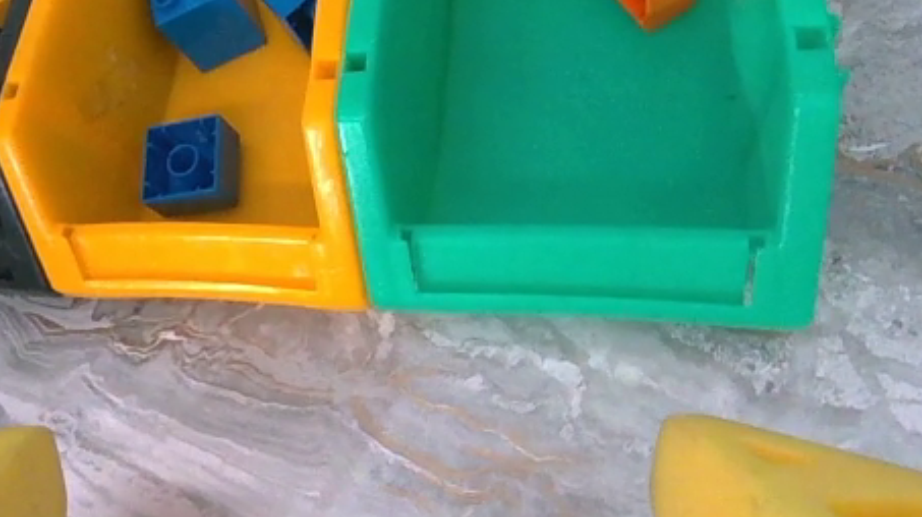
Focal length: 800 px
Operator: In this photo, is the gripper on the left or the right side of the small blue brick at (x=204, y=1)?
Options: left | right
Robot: right
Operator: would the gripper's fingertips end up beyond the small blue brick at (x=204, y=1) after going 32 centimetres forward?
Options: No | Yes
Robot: Yes
